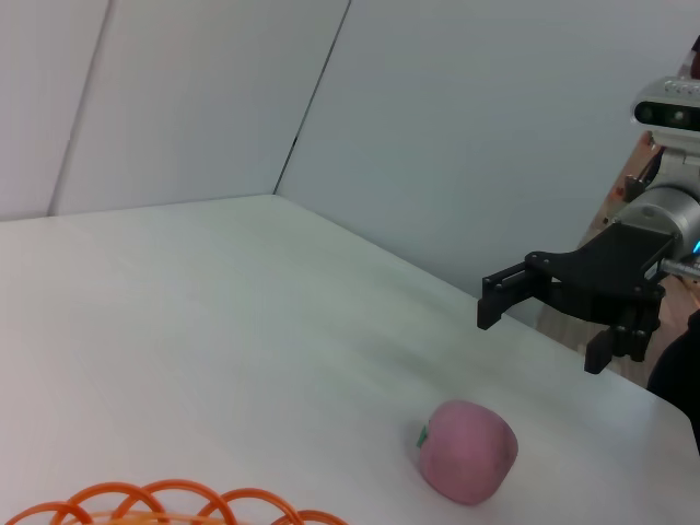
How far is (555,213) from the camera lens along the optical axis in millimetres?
861

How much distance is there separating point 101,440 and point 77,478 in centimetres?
3.3

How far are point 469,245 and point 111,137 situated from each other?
494 millimetres

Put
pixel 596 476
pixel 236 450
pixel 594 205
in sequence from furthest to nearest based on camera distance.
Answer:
pixel 594 205 > pixel 596 476 > pixel 236 450

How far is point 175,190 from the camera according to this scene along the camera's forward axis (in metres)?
0.749

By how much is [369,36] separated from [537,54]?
0.738 ft

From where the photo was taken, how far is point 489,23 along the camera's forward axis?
0.849 m

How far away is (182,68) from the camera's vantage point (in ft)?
2.145

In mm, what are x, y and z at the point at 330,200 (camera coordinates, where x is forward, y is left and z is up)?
(975, 17, 95)

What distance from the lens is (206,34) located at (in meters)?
0.660

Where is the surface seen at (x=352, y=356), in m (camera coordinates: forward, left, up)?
(0.591, -0.009, -0.081)

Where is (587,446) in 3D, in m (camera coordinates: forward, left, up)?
(0.612, -0.223, -0.165)

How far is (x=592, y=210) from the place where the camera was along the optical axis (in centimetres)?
84.2

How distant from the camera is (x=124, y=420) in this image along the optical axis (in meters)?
0.400

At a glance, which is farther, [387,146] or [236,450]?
[387,146]

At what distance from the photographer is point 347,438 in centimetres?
47.3

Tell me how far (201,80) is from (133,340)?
32.4 centimetres

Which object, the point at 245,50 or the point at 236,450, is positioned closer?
the point at 236,450

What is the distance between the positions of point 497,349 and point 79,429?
0.488 metres

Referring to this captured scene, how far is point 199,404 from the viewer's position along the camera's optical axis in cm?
44.2

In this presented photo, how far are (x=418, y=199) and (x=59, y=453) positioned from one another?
650mm

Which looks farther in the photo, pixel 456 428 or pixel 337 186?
pixel 337 186

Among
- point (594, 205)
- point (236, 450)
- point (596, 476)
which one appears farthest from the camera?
point (594, 205)
